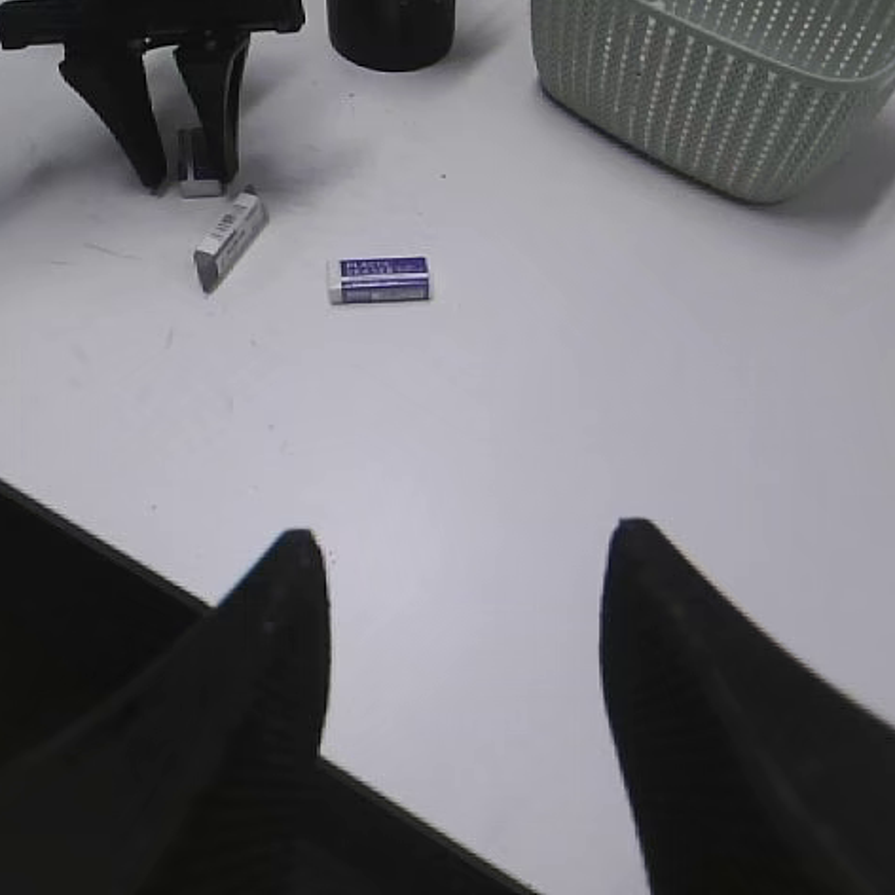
### To reach the basket @ (744,84), which way would the eraser @ (382,279) need to slide across the image, right or left?
right

### From what you can see on screen, is the basket @ (744,84) up or down from the eraser @ (382,279)?
up

